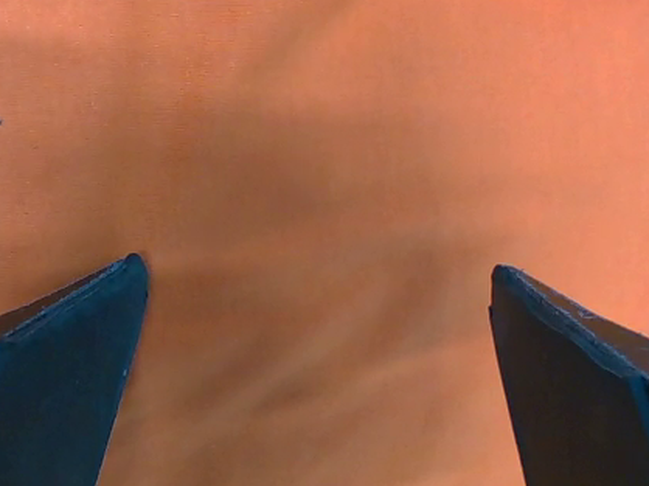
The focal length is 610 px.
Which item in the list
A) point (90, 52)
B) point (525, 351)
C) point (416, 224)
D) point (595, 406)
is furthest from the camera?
point (416, 224)

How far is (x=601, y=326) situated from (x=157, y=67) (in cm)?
11.4

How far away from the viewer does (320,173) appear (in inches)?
6.67

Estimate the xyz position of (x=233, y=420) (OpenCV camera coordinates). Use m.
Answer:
(-0.025, 0.049, 0.172)

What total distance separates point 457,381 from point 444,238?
48 millimetres

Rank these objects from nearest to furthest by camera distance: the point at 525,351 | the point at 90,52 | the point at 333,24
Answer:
the point at 525,351 → the point at 90,52 → the point at 333,24

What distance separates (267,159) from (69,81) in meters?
0.05

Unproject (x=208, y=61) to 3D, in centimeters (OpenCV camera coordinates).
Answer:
(-2.9, -4.6, 15.2)

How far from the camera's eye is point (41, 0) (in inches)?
5.32

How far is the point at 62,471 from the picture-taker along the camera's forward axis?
11.2 centimetres

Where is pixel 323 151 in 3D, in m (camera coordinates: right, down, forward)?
(0.000, -0.026, 0.169)

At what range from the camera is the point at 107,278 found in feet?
0.43

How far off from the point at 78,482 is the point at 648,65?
0.717 feet

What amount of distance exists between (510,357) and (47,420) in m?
0.09

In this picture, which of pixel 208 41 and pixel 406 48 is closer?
pixel 208 41

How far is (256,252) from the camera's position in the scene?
6.54 inches

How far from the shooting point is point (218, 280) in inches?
6.42

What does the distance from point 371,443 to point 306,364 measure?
3.6 cm

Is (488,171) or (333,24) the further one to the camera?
(488,171)

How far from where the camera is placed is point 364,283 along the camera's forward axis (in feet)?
0.59

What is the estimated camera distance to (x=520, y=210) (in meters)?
0.20

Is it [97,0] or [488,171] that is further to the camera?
[488,171]

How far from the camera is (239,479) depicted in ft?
0.58
